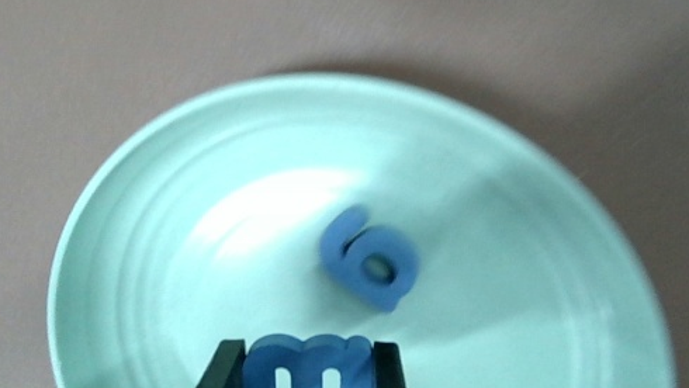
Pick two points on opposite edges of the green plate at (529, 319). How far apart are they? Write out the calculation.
Physical size ≈ 17.8 cm
Opposite edges: (65, 228), (661, 313)
Size in the image = √((661 - 65)² + (313 - 228)²) = 602 px
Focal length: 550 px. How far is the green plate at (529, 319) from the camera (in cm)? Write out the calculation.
Distance from the camera = focal length × physical size / size in the image = 550 × 17.8 / 602 = 16.3 cm
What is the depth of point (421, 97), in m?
0.144
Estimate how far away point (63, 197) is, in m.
0.209
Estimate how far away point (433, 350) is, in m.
0.183
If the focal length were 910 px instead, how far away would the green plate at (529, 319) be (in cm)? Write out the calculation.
Distance from the camera = focal length × physical size / size in the image = 910 × 17.8 / 602 = 26.9 cm
